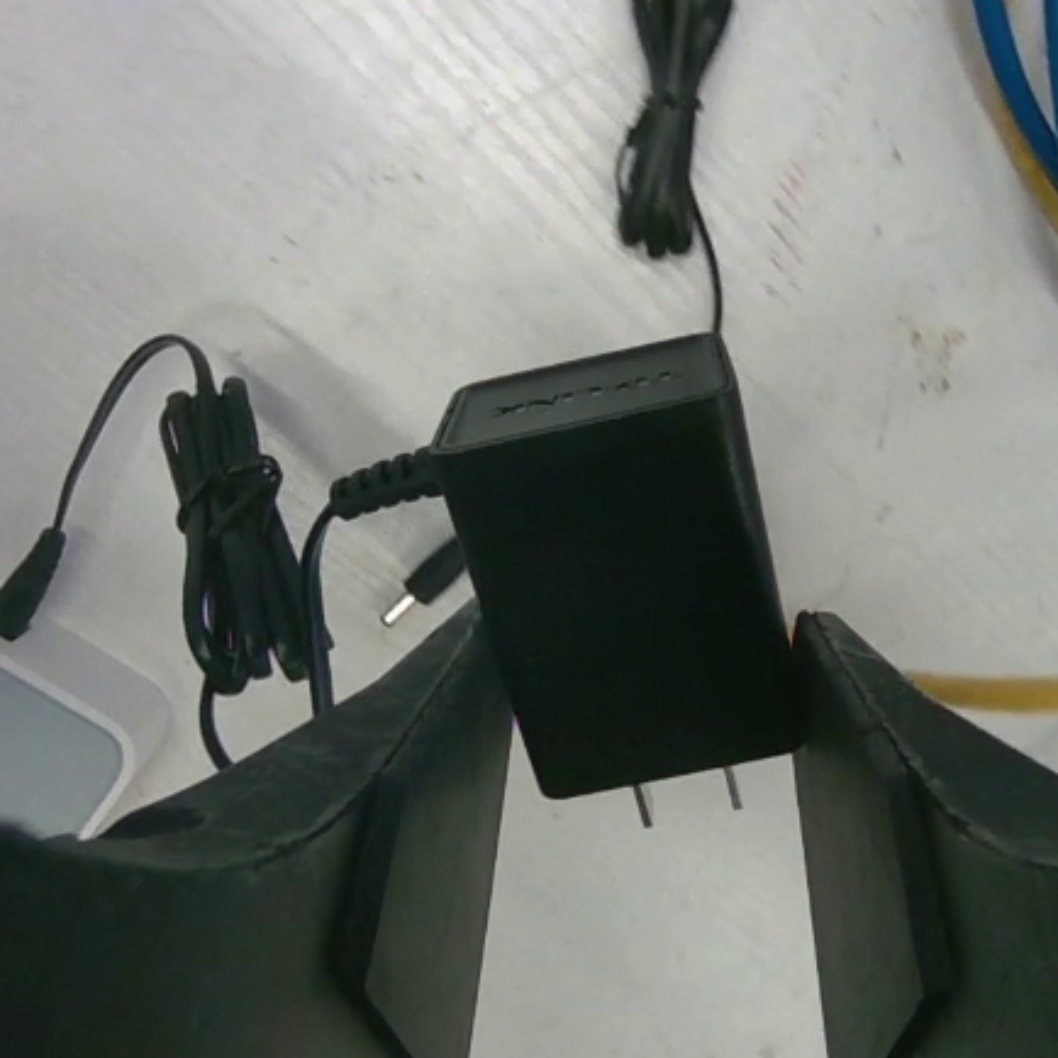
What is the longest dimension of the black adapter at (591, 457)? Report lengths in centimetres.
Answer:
6 cm.
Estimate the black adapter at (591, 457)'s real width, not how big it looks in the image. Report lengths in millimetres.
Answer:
37 mm.
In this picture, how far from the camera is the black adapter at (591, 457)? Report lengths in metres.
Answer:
0.13 m.
